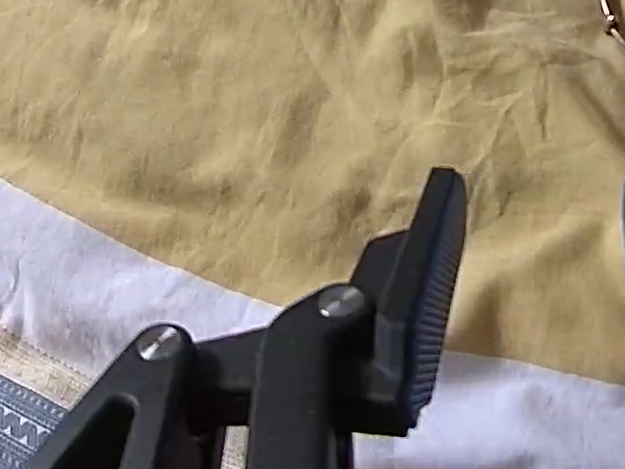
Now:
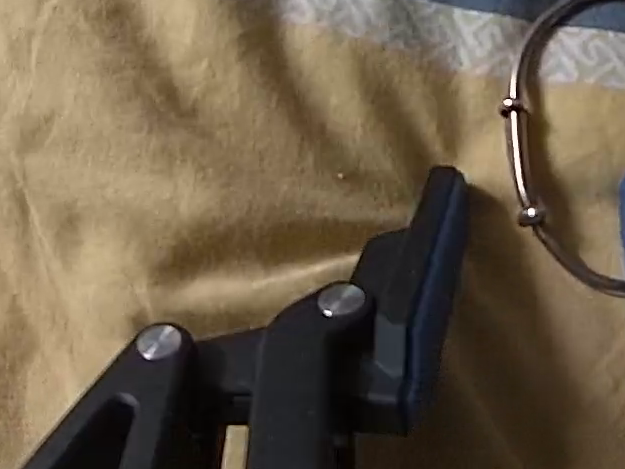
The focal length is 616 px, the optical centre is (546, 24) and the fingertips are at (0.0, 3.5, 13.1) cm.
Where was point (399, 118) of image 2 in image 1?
out of view
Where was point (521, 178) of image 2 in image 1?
[604, 4]
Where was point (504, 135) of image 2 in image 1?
out of view
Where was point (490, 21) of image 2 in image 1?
out of view
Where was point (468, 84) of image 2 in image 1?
out of view
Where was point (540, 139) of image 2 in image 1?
out of view
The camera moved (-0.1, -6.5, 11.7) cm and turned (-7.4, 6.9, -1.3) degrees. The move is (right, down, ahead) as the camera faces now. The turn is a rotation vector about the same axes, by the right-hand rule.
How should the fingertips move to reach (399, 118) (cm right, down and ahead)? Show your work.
In image 1: out of view, so can't triangulate
Depth ~ 11.2 cm
Right of the camera ~ -2.8 cm
Down from the camera ~ 1.8 cm
Offset = (right, down, depth) - fingertips = (-2.8, 1.8, 11.2) - (0.0, 3.5, 13.1) = (-2.8, -1.7, -1.9) cm
Between the fingers? no
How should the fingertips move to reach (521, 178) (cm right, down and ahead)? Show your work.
In image 1: (604, 4)
Lens distortion: small
With the camera's turn undone = (604, 4) rotated by (7.4, -6.9, 1.3) degrees = (531, -76)
Disparity in y = -76 - 178 = -254 px
Pixels from centre = -76 - 24 = -100 px
Depth = (focal length * move down - pixels from centre * move ahead) / disparity = (616 * (-6.5) - (-100) * 11.7) / (-254) = (-4004 - (-1170)) / (-254) = -2834 / (-254) = 11.2 cm
Right of the camera = (x - centre x) * depth / focal length = (521 - 546) * 11.2 / 616 = -0.5 cm
Down from the camera = (y - centre y) * depth / focal length = (178 - 24) * 11.2 / 616 = 2.8 cm
Offset = (right, down, depth) - fingertips = (-0.5, 2.8, 11.2) - (0.0, 3.5, 13.1) = (-0.5, -0.7, -1.9) cm
Between the fingers? maybe
